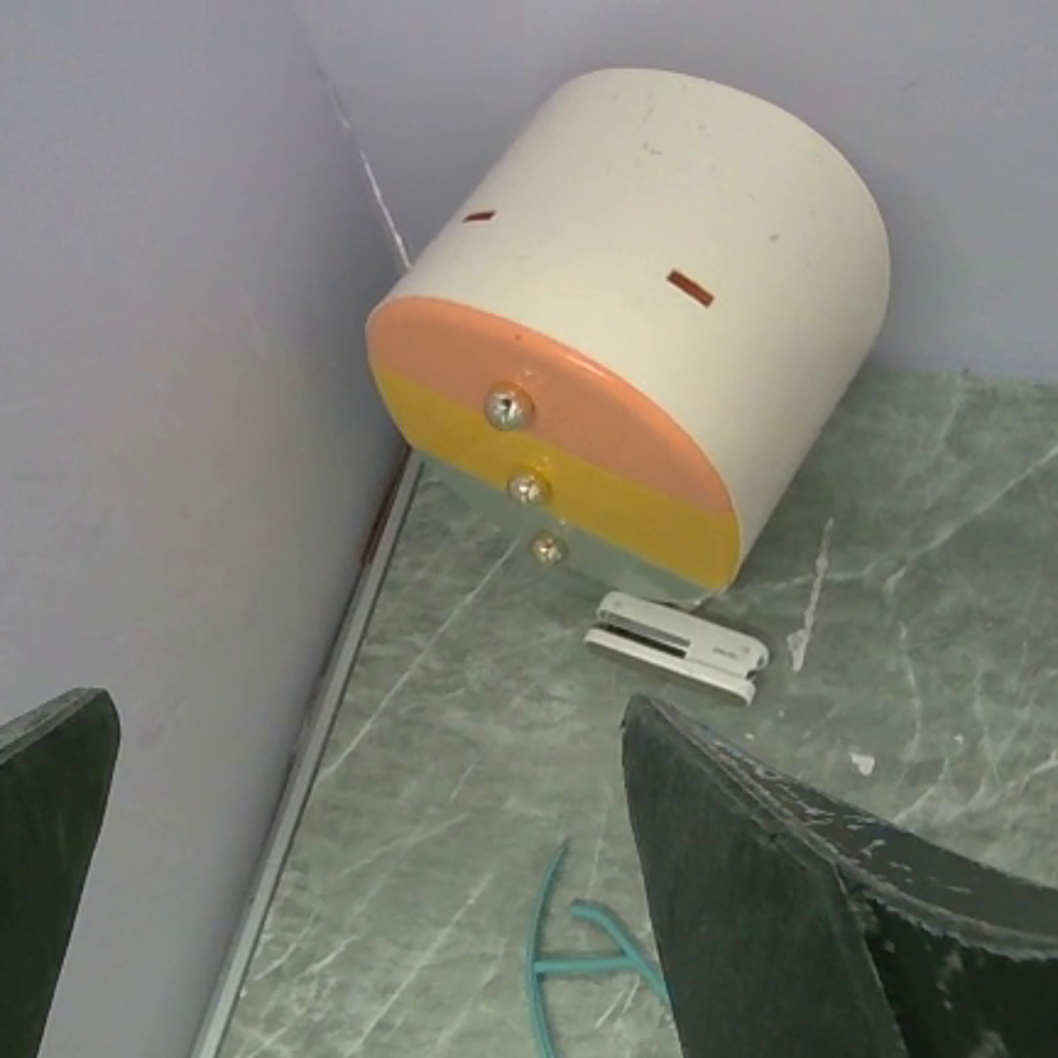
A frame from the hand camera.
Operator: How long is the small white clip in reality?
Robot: 102 mm
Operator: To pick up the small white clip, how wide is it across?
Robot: 38 mm
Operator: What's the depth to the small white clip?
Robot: 592 mm
